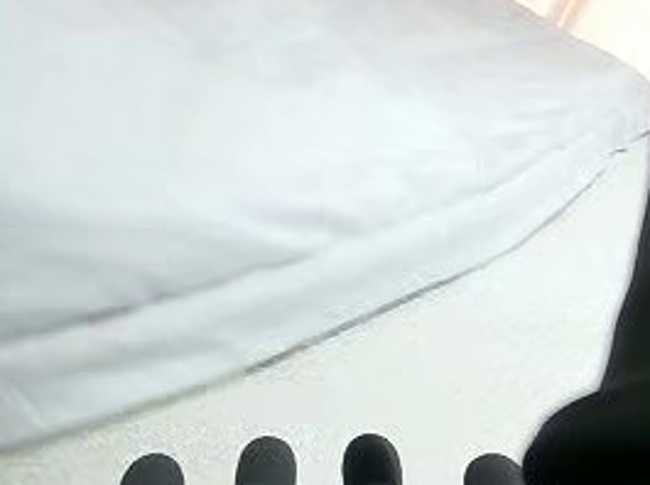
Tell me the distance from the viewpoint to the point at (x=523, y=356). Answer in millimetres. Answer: 448
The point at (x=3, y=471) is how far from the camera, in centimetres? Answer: 28.6
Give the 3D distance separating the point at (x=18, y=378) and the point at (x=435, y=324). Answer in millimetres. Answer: 234
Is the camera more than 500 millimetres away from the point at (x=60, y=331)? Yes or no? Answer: no
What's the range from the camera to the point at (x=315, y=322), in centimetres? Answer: 39.1
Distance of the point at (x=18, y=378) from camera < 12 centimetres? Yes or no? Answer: no
